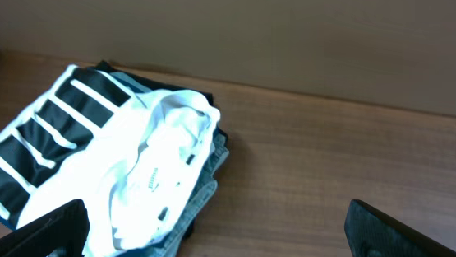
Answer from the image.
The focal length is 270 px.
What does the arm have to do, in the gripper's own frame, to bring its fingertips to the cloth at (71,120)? 162 millimetres left; 59 millimetres down; 191 millimetres forward
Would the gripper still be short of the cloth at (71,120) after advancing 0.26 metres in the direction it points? No
